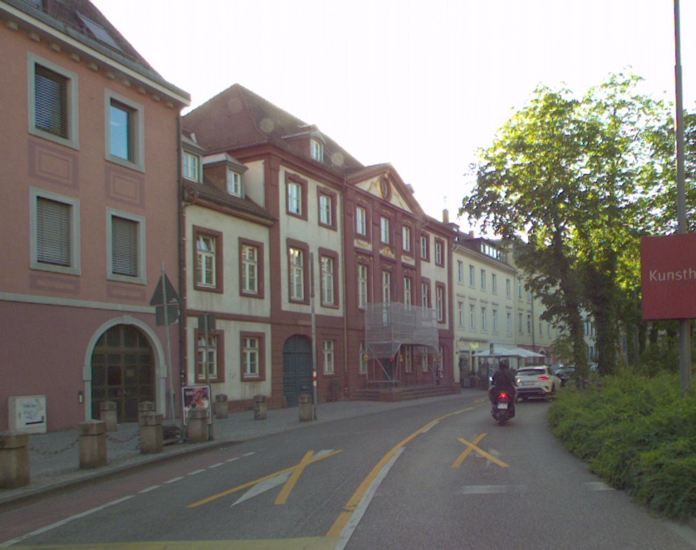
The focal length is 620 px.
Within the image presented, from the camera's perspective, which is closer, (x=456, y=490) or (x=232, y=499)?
(x=456, y=490)

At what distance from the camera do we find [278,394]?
26774 mm

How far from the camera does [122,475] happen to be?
33.2ft

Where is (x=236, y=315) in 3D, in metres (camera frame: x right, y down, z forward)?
(-4.15, 1.62, 25.31)

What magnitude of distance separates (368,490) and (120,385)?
49.4 feet

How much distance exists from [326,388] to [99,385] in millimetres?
11925

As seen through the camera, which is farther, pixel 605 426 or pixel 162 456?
pixel 162 456

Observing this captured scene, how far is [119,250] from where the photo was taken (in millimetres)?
21276

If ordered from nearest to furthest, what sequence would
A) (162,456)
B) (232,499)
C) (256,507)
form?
(256,507) → (232,499) → (162,456)

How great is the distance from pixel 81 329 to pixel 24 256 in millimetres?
2507

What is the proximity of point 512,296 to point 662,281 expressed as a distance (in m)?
47.3

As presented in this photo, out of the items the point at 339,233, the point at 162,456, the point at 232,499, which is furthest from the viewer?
the point at 339,233

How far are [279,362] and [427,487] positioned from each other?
20.0m

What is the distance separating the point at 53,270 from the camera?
18.9m

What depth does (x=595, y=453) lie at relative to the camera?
8392 mm

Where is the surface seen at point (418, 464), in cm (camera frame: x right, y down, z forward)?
(112, 288, 933)

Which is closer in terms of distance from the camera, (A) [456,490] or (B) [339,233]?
(A) [456,490]

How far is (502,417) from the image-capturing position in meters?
14.9

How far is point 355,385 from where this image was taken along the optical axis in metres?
31.5

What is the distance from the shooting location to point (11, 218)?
18.1 meters

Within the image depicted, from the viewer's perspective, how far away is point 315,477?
884 centimetres

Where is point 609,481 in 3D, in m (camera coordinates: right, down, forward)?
(3.16, 2.43, 6.90)

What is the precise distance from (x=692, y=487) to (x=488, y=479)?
2807mm
